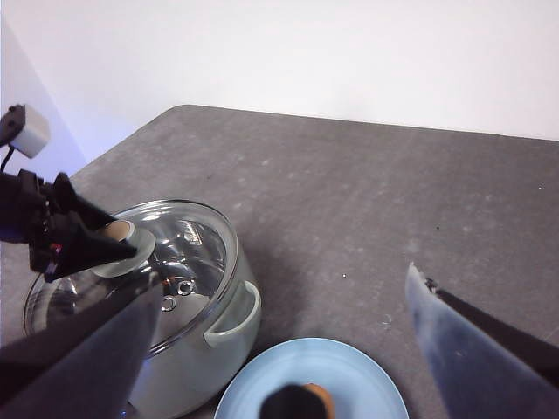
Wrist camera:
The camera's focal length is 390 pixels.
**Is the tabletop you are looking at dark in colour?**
Yes, the tabletop is dark.

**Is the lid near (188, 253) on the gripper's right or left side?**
left

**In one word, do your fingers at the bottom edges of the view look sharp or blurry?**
Blurry

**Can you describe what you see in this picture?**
A dark hand or gripper is holding the knob of a clear lid on a pale pot, next to a light blue plate with an orange item on a dark grey table.

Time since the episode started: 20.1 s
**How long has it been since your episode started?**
20.1 seconds

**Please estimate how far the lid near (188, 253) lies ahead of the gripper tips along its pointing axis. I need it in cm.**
36.5 cm along the approach axis.

